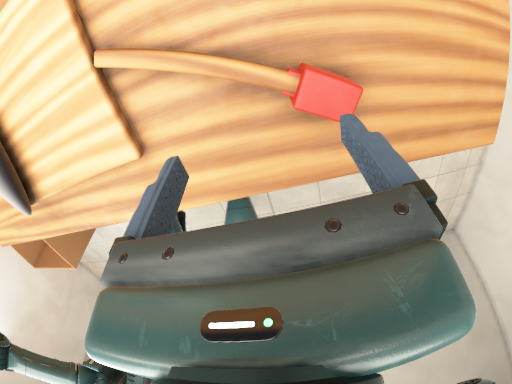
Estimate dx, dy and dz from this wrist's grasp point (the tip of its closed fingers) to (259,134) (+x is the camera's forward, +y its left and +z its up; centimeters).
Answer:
(17.5, -0.3, 5.3)

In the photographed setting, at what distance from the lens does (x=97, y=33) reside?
209mm

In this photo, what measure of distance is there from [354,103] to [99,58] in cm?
32.6

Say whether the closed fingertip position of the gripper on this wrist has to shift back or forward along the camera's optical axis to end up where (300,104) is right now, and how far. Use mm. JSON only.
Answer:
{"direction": "forward", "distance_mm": 97}

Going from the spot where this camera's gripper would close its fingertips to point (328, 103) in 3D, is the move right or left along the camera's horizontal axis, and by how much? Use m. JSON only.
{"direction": "right", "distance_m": 0.082}

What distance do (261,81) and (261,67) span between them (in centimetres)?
1.7

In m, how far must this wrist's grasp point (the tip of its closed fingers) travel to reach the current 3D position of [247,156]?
0.202

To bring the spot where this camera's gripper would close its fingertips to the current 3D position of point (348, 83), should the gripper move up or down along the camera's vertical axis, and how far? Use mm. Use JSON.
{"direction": "up", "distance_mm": 93}

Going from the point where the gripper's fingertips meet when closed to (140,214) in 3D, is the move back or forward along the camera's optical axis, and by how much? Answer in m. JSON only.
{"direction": "back", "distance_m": 0.040}

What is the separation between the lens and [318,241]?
0.057m

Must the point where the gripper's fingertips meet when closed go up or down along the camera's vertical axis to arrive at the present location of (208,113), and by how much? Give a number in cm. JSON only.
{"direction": "up", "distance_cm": 7.9}

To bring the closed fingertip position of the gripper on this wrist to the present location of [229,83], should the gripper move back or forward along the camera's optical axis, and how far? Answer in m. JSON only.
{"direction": "forward", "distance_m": 0.125}

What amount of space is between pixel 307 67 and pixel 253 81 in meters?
0.064

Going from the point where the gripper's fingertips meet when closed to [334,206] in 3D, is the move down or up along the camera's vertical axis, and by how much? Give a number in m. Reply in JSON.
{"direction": "down", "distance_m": 0.034}

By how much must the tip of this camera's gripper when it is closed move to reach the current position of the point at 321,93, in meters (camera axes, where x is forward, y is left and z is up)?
(0.087, -0.072, 0.081)

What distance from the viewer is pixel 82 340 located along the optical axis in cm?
163.7

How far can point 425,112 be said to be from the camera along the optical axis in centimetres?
28.7

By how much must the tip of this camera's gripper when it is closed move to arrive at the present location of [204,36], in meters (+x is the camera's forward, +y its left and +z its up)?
(0.083, 0.065, 0.160)

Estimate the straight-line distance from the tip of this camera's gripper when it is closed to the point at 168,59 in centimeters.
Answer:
17.8

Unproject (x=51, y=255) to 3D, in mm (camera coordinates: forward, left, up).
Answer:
(1317, 1685, -523)
